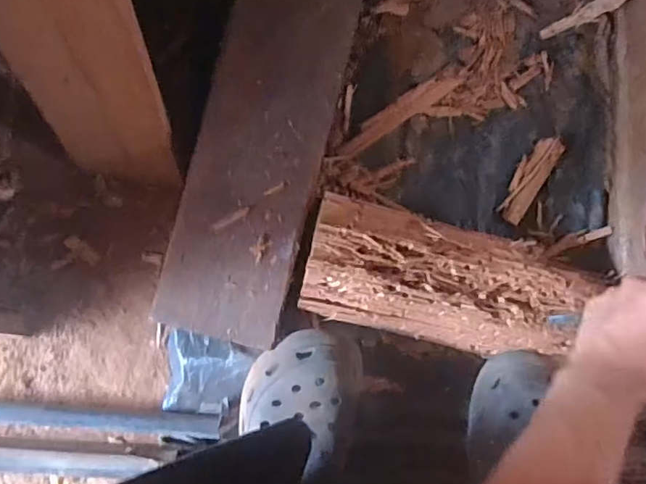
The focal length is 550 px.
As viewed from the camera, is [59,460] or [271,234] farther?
[59,460]

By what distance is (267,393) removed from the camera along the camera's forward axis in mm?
485

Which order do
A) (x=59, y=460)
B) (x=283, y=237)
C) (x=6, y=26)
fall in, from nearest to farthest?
1. (x=6, y=26)
2. (x=283, y=237)
3. (x=59, y=460)

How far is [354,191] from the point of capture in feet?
1.835

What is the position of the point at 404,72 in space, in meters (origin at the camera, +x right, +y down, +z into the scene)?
(0.085, -0.177, 0.564)

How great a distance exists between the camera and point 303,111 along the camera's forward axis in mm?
498

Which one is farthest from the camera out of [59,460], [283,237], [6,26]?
[59,460]

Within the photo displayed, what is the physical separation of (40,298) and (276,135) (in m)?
0.327

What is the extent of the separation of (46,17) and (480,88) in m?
0.403

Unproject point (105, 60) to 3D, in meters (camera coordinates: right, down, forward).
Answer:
(-0.170, -0.142, 0.418)

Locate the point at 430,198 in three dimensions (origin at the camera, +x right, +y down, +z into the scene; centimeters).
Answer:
(11.0, -4.5, 56.3)

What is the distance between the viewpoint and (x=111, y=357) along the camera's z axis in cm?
59.2

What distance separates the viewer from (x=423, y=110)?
55.8cm

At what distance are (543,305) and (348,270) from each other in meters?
0.182

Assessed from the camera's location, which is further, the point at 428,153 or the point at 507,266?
the point at 428,153

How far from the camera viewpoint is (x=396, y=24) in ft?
1.848

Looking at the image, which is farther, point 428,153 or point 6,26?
point 428,153

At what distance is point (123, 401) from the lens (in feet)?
1.943

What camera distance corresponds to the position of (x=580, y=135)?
0.563 m

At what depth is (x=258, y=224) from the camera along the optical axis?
0.495 m

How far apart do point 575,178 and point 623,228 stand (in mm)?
68

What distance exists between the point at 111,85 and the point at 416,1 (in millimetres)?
319

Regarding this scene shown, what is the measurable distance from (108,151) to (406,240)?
30.9 cm
